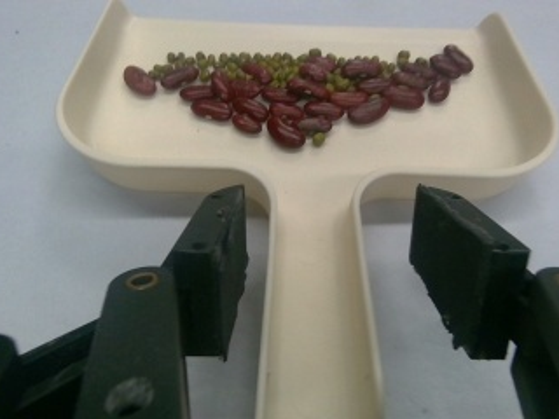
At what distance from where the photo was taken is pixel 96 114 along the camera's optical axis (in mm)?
157

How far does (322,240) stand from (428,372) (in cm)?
5.0

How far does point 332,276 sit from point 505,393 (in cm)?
5.7

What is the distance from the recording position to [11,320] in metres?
0.112

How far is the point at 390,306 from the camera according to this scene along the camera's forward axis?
0.376 feet

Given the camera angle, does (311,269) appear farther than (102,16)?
No

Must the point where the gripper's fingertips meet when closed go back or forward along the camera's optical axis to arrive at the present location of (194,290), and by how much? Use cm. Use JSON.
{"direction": "back", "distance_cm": 4.3}

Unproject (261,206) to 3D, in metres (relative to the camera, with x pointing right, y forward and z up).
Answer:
(-0.006, 0.133, 0.001)

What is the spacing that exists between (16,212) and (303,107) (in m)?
0.112

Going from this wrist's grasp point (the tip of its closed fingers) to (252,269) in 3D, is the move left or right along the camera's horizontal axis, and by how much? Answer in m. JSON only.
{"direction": "left", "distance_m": 0.022}

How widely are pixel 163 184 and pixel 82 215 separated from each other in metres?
0.029

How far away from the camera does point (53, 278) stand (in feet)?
0.391

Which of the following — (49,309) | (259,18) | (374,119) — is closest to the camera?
(49,309)

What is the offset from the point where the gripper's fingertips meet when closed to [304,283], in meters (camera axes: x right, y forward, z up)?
(-0.005, 0.005, -0.016)

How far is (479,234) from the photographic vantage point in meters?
0.069

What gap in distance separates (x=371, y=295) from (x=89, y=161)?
0.329 ft

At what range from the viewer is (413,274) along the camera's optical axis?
12.0 cm

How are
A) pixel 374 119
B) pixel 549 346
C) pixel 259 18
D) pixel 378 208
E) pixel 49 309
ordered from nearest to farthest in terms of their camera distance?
pixel 549 346
pixel 49 309
pixel 378 208
pixel 374 119
pixel 259 18

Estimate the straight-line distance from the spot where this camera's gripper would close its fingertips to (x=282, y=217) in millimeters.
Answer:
23

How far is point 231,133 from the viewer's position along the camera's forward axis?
15.2 centimetres

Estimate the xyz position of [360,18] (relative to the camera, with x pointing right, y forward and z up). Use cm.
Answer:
(4.3, 19.7, 10.1)

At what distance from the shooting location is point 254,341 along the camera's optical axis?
109 millimetres

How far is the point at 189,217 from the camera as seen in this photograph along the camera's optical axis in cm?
13.2

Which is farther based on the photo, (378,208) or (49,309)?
(378,208)

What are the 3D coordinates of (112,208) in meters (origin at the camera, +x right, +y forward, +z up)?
(-0.058, 0.133, 0.000)

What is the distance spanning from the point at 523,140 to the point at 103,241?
16.3 cm

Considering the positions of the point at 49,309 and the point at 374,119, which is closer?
the point at 49,309
